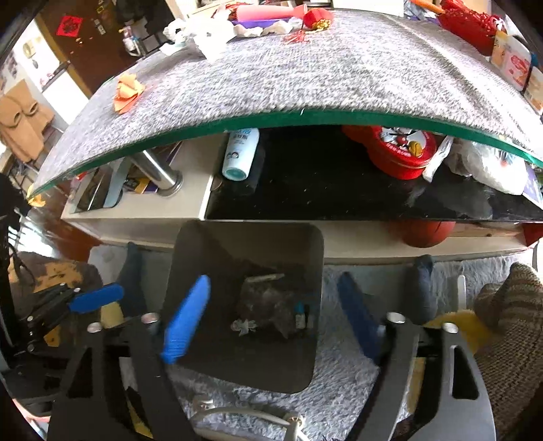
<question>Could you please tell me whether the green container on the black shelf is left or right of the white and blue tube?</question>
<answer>It's red, and to the right.</answer>
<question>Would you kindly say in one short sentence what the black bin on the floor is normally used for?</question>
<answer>It is normally used for holding rubbish.</answer>
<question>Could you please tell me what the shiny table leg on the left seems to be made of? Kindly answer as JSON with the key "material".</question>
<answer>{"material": "metal"}</answer>
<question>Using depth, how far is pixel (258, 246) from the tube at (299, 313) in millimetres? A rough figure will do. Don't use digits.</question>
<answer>Eighty-eight millimetres.</answer>
